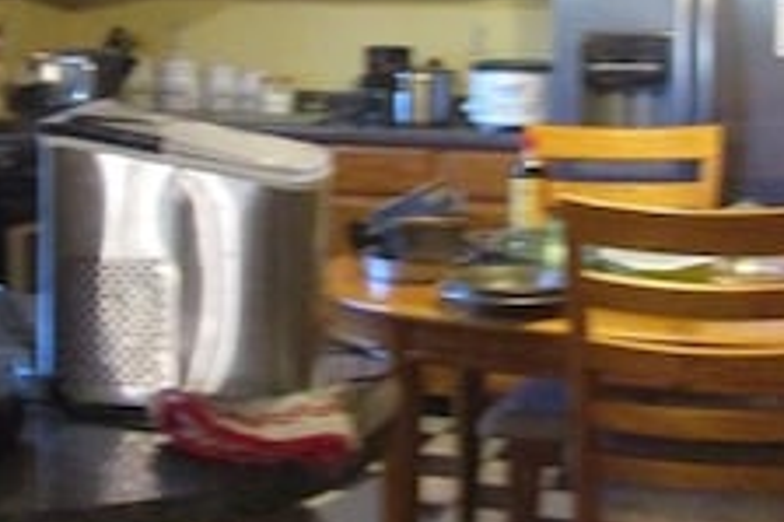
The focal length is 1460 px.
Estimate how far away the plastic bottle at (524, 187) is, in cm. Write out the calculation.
Endpoints: (528, 135), (526, 229)
True span ≈ 20.1 cm
Span in the image = √((528 - 526)² + (229 - 135)²) = 94 px
Depth = focal length × true span / span in the image = 1460 × 20.1 / 94 = 312.2 cm
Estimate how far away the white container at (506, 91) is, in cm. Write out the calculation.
Endpoints: (464, 97), (548, 96)
True span ≈ 26.5 cm
Span in the image = √((548 - 464)² + (97 - 96)²) = 84 px
Depth = focal length × true span / span in the image = 1460 × 26.5 / 84 = 460.6 cm
